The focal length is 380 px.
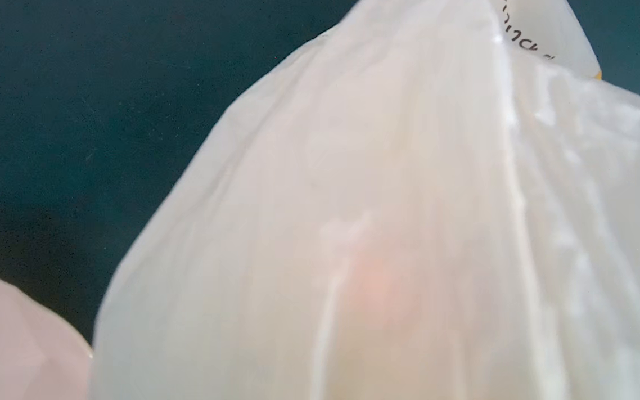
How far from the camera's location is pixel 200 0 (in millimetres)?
248

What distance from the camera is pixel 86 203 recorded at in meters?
0.24

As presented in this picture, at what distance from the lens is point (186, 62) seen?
24.7cm

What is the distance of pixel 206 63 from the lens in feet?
0.82

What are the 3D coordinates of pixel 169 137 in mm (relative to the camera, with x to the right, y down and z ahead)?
(-99, -39, 247)

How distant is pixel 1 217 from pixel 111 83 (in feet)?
0.32

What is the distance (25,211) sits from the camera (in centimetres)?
22.9

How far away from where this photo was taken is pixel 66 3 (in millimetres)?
229

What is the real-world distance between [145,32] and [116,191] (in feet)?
0.32

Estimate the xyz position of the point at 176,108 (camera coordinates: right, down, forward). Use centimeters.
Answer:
(-9.5, -5.8, 24.7)

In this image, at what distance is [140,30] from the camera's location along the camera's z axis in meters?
0.24

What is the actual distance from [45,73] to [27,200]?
73mm

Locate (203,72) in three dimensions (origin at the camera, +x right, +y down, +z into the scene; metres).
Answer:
(-0.079, -0.081, 0.250)

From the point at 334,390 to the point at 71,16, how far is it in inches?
10.32

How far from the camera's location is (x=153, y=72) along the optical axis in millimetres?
243

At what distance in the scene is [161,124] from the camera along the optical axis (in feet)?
0.80
